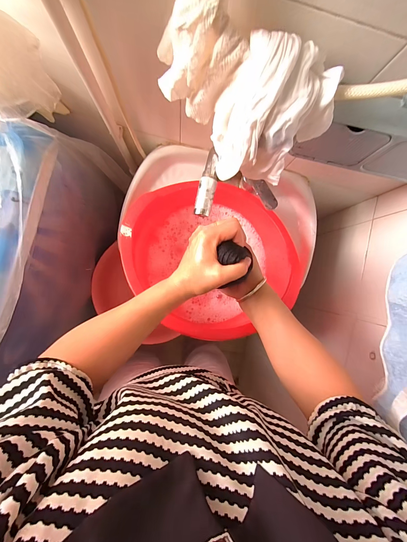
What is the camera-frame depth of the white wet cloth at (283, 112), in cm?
32.5
